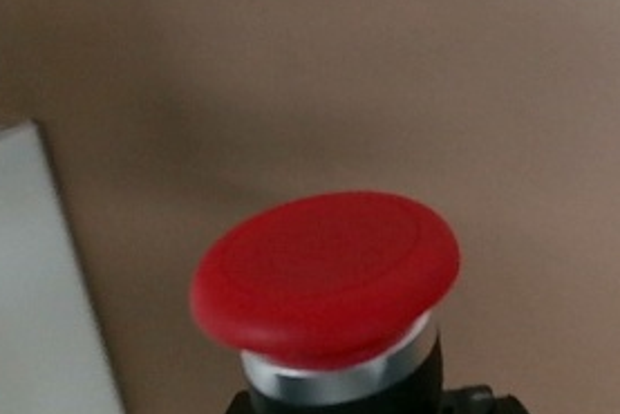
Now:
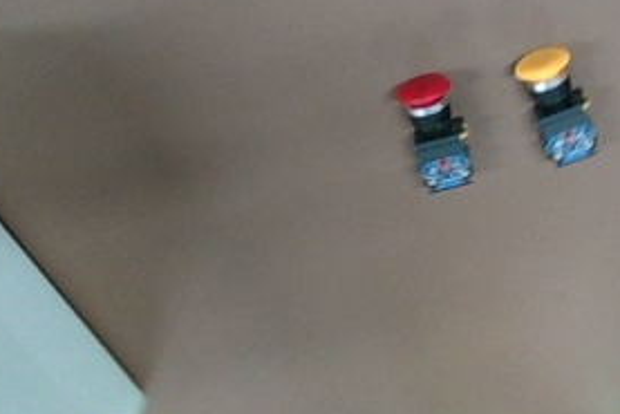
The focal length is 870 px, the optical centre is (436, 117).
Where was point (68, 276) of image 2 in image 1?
out of view
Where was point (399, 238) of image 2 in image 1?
out of view
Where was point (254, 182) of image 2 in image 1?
out of view
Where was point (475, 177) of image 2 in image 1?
out of view
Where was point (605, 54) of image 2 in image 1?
out of view
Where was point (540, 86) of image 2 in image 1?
out of view
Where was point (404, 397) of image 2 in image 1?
out of view
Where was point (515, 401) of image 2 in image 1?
out of view
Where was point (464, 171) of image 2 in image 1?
out of view
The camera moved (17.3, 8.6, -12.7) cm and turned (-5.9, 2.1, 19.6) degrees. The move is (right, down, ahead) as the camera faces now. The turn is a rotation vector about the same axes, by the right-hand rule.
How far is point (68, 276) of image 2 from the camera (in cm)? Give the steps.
In image 1: out of view, so can't triangulate
Depth by eye ≈ 66.1 cm
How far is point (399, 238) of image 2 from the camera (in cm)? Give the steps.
In image 1: out of view, so can't triangulate
Depth by eye ≈ 65.5 cm
